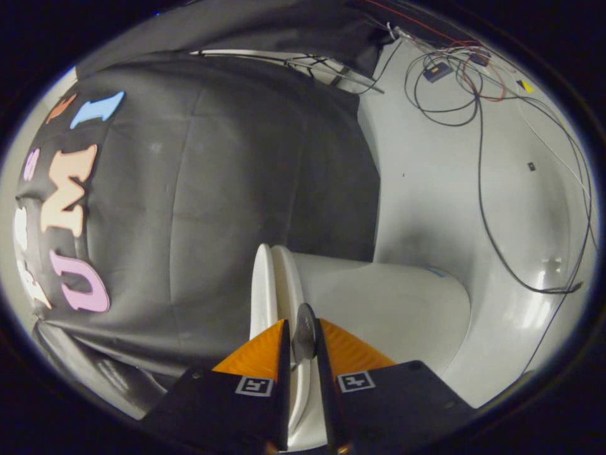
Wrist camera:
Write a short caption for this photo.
Gripper over a white bin-like container
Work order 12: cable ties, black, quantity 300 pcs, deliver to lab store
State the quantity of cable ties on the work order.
300 pcs
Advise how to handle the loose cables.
Untangle them gently without yanking
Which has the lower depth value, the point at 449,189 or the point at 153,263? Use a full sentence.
Of the two, the point at 449,189 and the point at 153,263, the one nearest the camera is the point at 449,189.
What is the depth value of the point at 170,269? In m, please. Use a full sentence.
From the lens, the point at 170,269 is about 0.49 m away.
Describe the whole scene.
A gripper with orange fingers reaches toward a white, rounded container on a pale, smooth surface. Black sheeting with colourful letters on it covers much of the left side. Loose cables lie in a tangle at the upper right.
